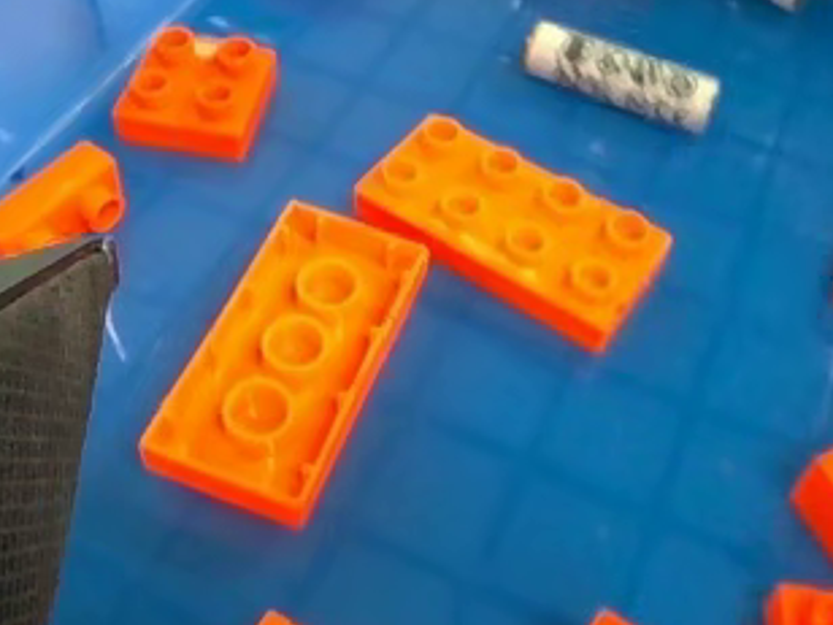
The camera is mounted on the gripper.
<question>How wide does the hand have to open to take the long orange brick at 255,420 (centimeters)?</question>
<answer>3.2</answer>
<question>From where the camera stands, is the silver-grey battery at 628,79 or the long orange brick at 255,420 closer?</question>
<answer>long orange brick</answer>
